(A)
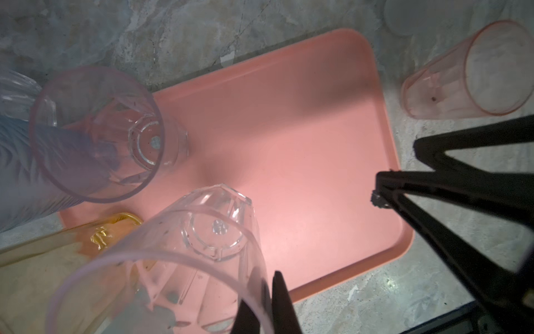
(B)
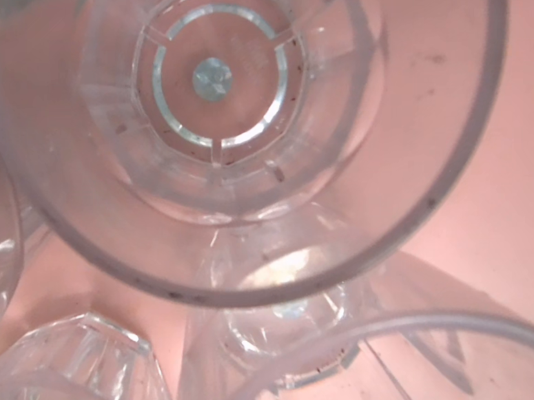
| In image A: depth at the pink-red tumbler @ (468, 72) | 16.1 centimetres |
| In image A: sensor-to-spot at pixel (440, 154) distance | 12.8 centimetres |
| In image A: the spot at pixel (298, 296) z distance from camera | 23.7 centimetres |
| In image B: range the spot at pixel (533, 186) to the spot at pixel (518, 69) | 3.8 centimetres |
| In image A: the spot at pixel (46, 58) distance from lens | 19.7 centimetres |
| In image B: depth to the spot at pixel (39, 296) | 16.7 centimetres |
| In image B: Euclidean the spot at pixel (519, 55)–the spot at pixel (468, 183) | 4.2 centimetres |
